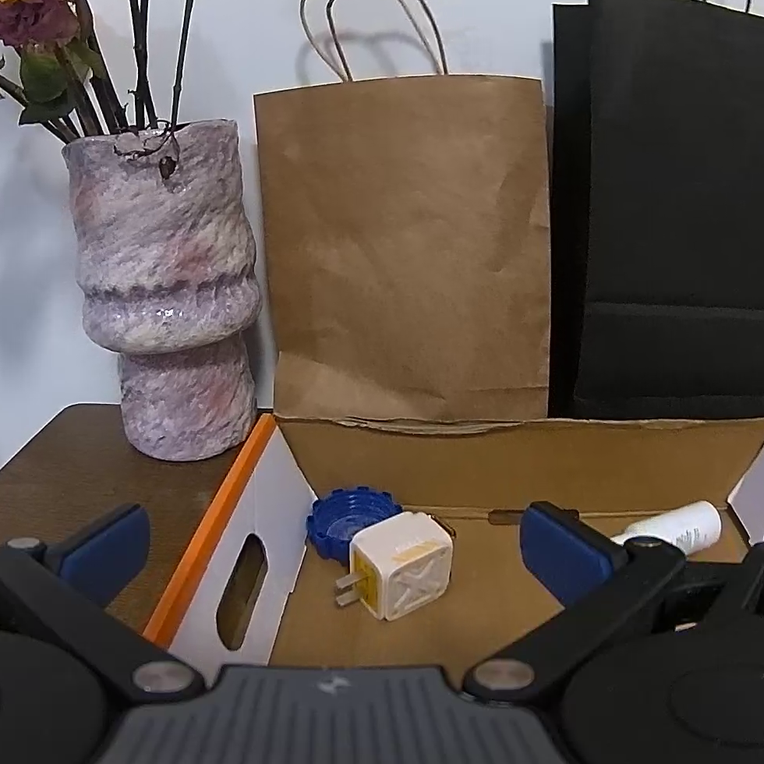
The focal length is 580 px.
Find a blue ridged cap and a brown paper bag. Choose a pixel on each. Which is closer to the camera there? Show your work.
Blue ridged cap: pixel (337, 517), depth ≈ 32.3 cm
Brown paper bag: pixel (401, 193), depth ≈ 37.8 cm
Depths: 32.3 < 37.8
Closer: blue ridged cap
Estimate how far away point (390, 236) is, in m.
0.387
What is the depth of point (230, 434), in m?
0.432
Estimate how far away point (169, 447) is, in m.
0.419
